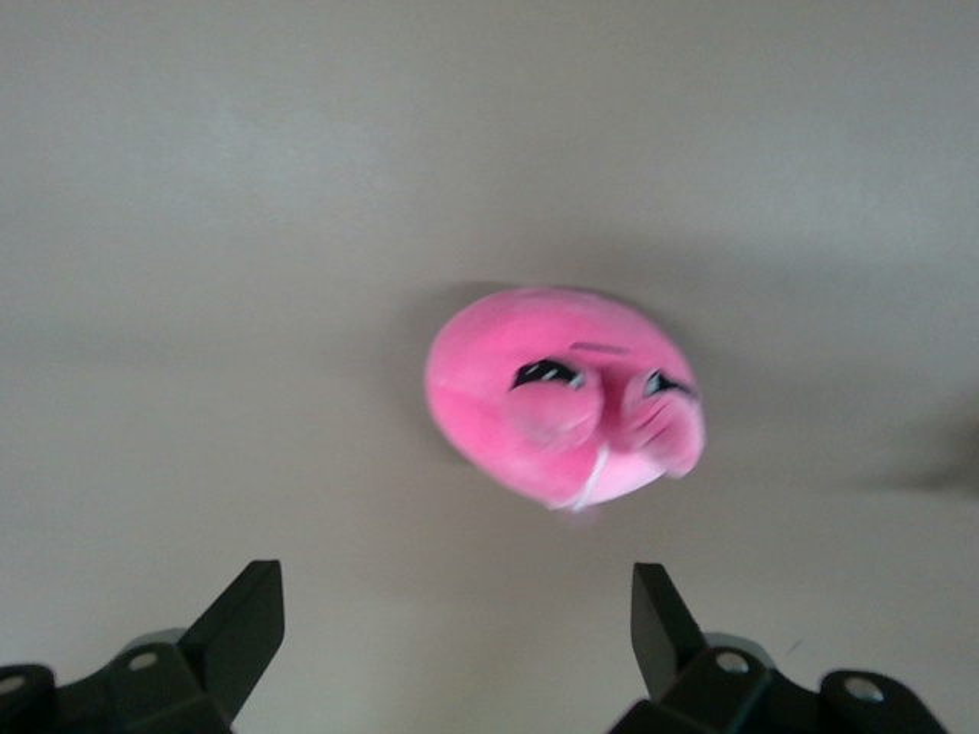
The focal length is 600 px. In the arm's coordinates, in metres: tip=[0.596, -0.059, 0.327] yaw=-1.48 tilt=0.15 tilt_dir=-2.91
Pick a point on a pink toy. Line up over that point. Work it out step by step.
Pink toy: pixel (556, 386)
Where the gripper would land: (470, 391)
Error right in the picture ≈ 0.045 m
Error up in the picture ≈ 0.020 m
Picture right, in the arm's axes = (cos(yaw), sin(yaw)) = (cos(-1.48), sin(-1.48)) = (0.091, -0.996)
Picture up, in the arm's axes = (-sin(yaw), cos(yaw)) = (0.996, 0.091)
Move = error right × picture right + error up × picture up = 0.045 × (0.091, -0.996) + 0.020 × (0.996, 0.091) = (0.024, -0.043) m
Goal = tip + move = (0.596, -0.059) + (0.024, -0.043) = (0.620, -0.102) m
Distance to move = √(0.024² + (-0.043)²) = 0.049 m
Lined up to begin with (within 0.02 m)? 0.049 ≥ 0.02, so no
